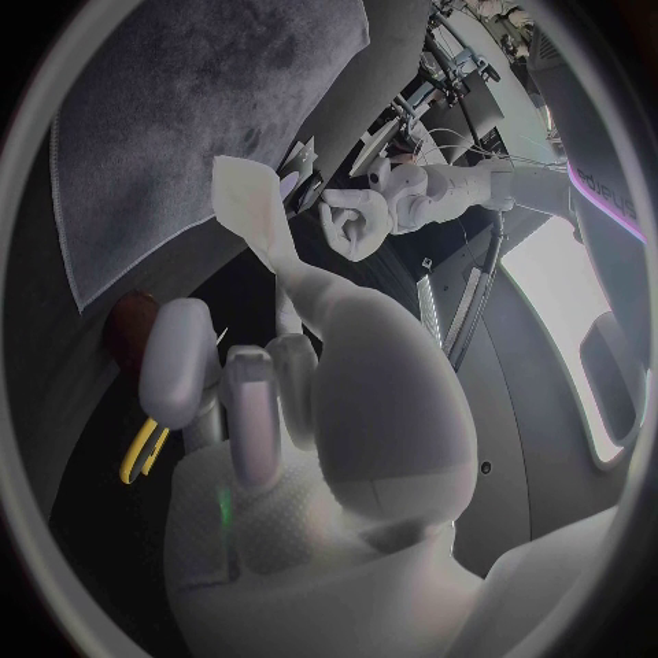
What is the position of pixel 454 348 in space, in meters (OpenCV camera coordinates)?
(0.533, 0.069, 0.642)

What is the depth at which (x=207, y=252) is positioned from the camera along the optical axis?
27.8cm

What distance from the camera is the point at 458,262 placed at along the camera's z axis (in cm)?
207.2

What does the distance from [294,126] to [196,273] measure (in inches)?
10.28

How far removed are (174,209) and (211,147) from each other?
6.7 centimetres

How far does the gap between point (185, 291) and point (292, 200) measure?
345 millimetres

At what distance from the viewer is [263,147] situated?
204mm

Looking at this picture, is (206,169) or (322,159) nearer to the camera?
(206,169)

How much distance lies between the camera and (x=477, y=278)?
606 millimetres

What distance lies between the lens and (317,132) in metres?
0.29

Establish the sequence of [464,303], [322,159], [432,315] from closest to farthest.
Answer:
[322,159]
[464,303]
[432,315]

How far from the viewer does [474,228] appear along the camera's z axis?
6.236 feet

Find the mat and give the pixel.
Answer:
[178,124]

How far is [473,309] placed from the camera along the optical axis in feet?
1.96

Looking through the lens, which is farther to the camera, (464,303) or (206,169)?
(464,303)

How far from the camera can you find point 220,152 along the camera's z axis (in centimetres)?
14.9

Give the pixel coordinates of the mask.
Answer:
(252, 206)

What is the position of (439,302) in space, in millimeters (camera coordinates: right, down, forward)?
(1477, -264, 2087)

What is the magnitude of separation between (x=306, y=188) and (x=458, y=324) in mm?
710
